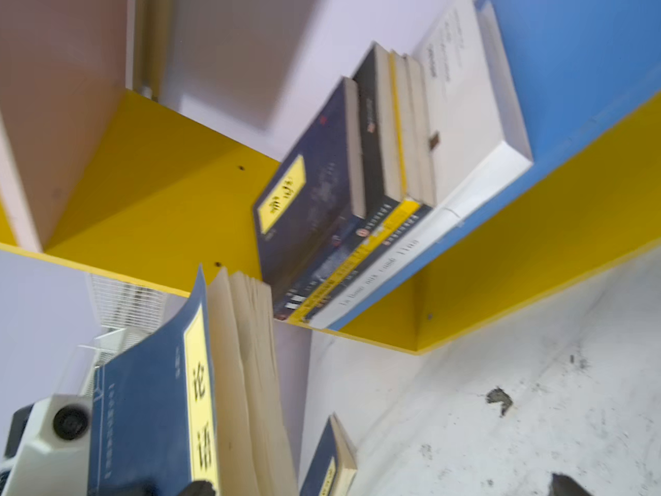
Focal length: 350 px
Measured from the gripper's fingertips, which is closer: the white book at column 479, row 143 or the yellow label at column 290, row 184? the white book
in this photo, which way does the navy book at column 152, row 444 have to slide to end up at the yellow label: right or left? right
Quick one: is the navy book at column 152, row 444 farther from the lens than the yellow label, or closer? closer
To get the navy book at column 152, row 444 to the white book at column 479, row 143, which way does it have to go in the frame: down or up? up
